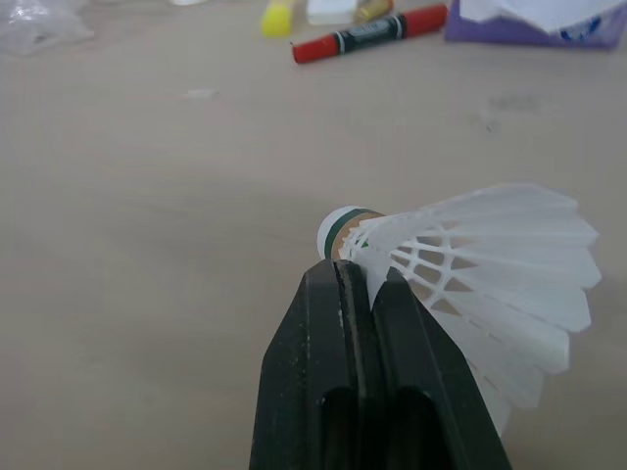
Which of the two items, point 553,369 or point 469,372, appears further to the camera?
point 553,369

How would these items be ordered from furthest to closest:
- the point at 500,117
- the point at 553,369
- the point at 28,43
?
the point at 28,43 → the point at 500,117 → the point at 553,369

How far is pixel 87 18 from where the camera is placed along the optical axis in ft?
1.263

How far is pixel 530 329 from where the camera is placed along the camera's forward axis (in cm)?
9.8

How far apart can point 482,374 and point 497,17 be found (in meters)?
0.272

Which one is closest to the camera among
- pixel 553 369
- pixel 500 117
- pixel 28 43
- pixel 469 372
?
pixel 469 372

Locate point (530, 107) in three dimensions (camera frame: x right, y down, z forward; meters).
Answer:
(0.126, -0.076, 0.222)

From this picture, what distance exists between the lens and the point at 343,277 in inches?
3.15

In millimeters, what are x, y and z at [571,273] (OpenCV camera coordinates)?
(69, 10, 103)

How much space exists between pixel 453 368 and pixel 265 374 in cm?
3.0

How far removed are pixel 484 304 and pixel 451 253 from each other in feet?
0.059

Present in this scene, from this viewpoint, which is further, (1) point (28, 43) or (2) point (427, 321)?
(1) point (28, 43)

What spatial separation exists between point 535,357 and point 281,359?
0.235 feet

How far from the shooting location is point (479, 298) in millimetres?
111

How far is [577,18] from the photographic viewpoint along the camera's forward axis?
0.250 metres

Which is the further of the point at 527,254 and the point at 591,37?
the point at 591,37

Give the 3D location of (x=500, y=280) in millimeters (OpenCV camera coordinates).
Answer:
(52, 12, 107)

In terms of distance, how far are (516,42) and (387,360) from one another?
1.012 feet

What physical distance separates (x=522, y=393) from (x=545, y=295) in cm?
2.6

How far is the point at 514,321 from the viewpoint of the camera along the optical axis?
0.101m

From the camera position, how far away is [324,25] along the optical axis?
1.202 feet

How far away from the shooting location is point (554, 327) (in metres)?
0.095

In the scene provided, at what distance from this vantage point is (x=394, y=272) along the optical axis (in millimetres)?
85
